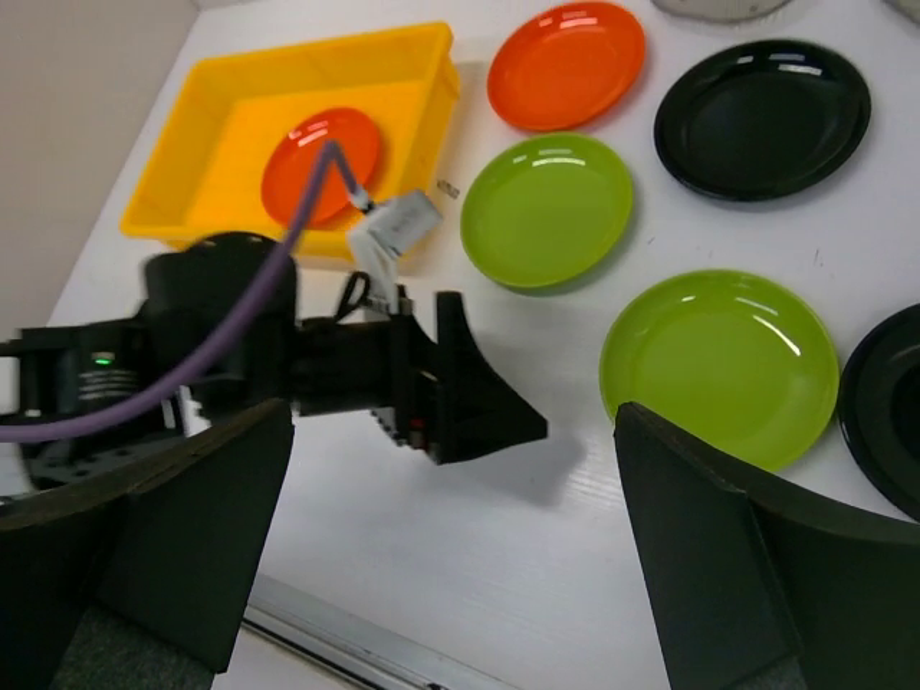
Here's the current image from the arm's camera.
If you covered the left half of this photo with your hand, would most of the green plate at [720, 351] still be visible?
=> Yes.
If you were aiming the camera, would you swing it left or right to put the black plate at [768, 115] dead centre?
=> Right.
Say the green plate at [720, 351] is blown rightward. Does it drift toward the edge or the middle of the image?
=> The edge.
